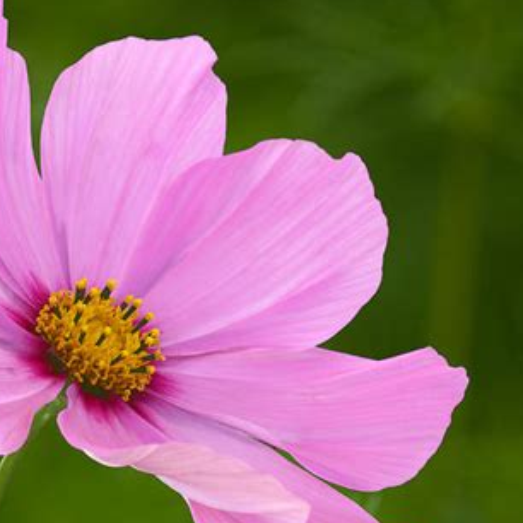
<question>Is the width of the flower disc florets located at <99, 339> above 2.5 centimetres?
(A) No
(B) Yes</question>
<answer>A</answer>
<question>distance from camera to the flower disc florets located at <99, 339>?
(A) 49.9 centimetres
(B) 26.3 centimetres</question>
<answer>B</answer>
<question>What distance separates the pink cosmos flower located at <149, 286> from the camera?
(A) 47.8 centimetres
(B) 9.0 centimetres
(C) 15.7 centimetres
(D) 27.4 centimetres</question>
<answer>D</answer>
